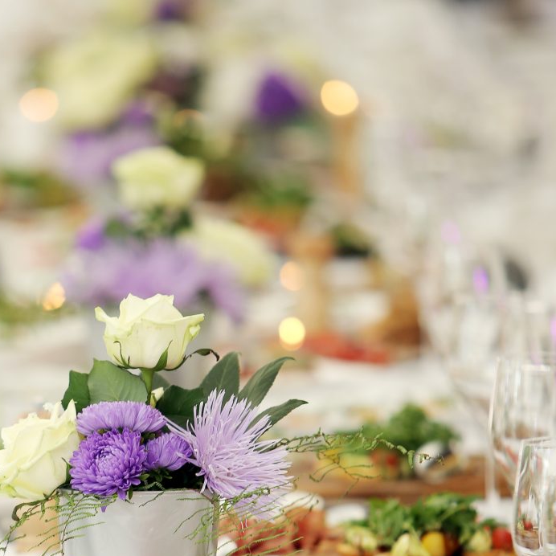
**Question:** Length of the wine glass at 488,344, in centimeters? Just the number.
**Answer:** 22

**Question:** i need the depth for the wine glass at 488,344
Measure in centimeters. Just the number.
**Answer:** 244

